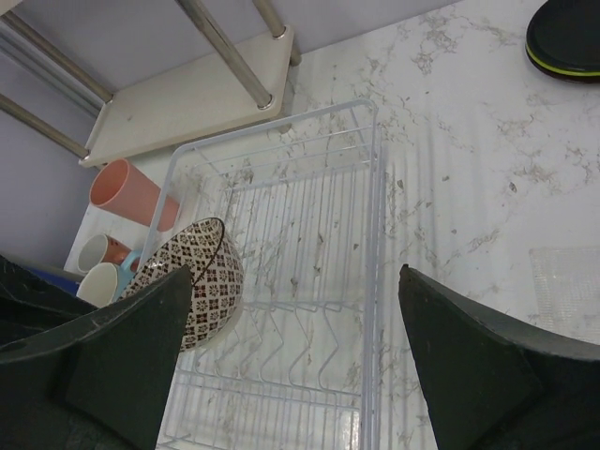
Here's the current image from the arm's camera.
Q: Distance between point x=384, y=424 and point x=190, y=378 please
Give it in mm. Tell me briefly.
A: The distance is about 269 mm.
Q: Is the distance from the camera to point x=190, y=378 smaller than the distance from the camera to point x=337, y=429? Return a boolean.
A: false
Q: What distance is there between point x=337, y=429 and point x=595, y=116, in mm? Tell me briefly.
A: About 443 mm apart.
